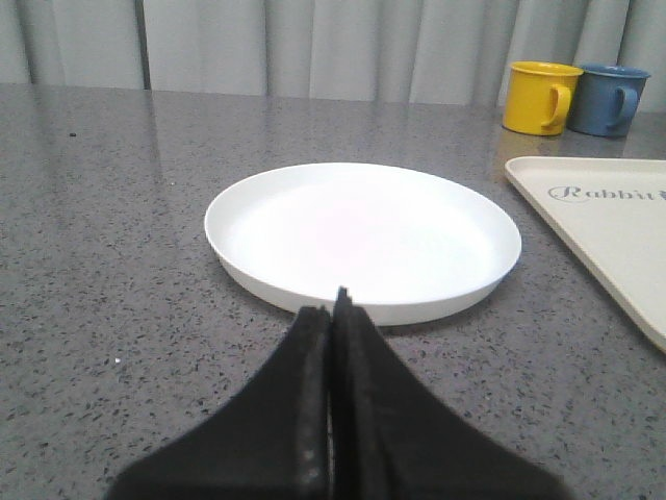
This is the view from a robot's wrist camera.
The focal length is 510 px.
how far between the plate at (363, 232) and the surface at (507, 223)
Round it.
The actual distance between the plate at (363, 232) and the surface at (507, 223) is close to 9 centimetres.
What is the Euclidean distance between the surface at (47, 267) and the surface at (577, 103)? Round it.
From the surface at (47, 267) to the surface at (577, 103) it is 55 centimetres.
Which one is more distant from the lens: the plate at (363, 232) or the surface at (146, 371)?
Checking the plate at (363, 232) against the surface at (146, 371), the farther from the camera turns out to be the plate at (363, 232).
